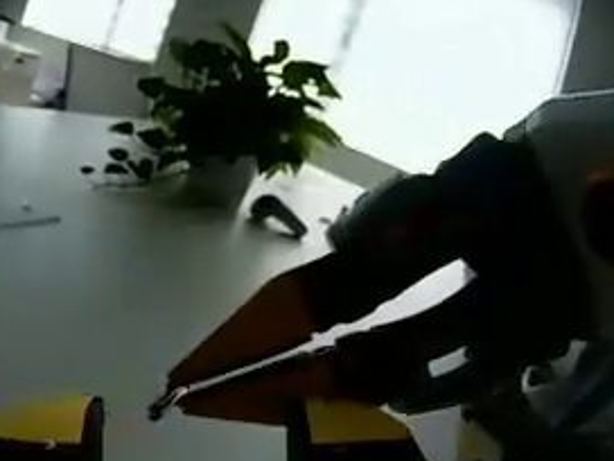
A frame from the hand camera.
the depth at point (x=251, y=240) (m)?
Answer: Point (x=251, y=240) sits about 0.844 m away.
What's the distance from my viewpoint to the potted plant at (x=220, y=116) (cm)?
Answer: 87.7 cm, roughly.
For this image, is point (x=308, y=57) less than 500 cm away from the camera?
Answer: Yes
